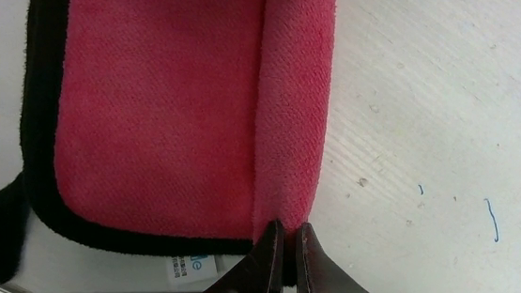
how long the small white label at column 191, row 269 in real life
~2.1 cm.

The red towel at column 193, row 104 — depth?
~14.8 cm.

Quick check: width of the small white label at column 191, row 269?
~1.1 cm.

Give an estimate of the distance between the small white label at column 191, row 269 and the red towel at column 193, row 104.
~7.2 cm.

